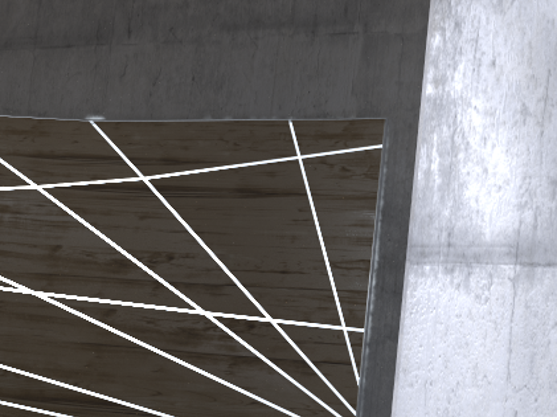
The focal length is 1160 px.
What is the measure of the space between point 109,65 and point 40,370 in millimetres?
1518

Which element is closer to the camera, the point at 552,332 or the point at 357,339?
the point at 552,332

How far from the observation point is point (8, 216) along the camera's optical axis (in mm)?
5541

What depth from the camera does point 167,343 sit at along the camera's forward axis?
519cm

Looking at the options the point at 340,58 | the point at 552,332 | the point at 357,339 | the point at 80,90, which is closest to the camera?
the point at 552,332

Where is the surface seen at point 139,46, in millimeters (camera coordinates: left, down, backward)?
(672, -772, -5674)

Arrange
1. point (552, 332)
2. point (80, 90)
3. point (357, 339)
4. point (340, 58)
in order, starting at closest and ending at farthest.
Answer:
point (552, 332) < point (357, 339) < point (340, 58) < point (80, 90)

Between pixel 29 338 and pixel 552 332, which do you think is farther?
pixel 29 338

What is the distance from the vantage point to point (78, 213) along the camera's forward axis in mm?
5470

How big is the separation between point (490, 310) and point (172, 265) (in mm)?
4019

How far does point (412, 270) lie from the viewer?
4.57 ft

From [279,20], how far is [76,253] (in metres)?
1.43

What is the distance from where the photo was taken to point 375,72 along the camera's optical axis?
521 centimetres

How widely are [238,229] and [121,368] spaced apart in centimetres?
83

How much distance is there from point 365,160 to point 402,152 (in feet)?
0.53

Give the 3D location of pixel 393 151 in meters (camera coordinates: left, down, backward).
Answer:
(-0.49, -0.24, -5.09)

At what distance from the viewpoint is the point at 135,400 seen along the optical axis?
16.9 ft

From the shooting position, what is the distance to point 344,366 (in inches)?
193

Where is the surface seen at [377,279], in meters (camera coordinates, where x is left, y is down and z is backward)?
(-0.42, 0.31, -4.98)

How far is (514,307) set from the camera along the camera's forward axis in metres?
1.34

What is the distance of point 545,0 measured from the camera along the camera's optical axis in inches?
55.7

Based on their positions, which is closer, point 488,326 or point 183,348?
point 488,326

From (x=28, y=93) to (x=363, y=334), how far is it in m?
2.17
